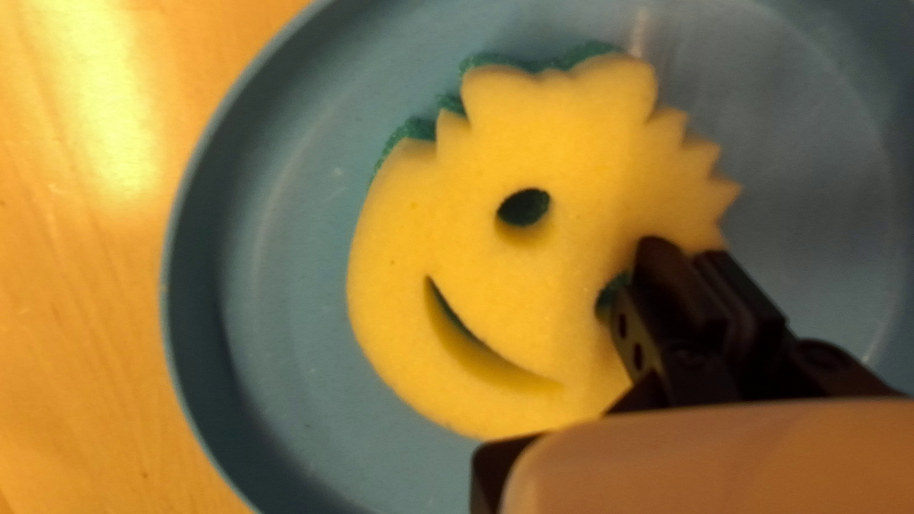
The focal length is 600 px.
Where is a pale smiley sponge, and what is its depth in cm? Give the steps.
Pixel: (595, 147)
Opposite edges: (415, 409), (645, 63)
Size in the image = √((645 - 415)² + (409 - 63)²) = 415 px
Real size ≈ 10.3 cm
Distance from the camera = focal length × real size / size in the image = 600 × 10.3 / 415 = 14.9 cm
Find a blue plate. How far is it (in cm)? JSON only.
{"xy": [819, 76], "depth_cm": 16.7}
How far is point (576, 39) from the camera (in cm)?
15.9
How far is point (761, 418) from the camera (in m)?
0.08
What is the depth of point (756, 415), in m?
0.08
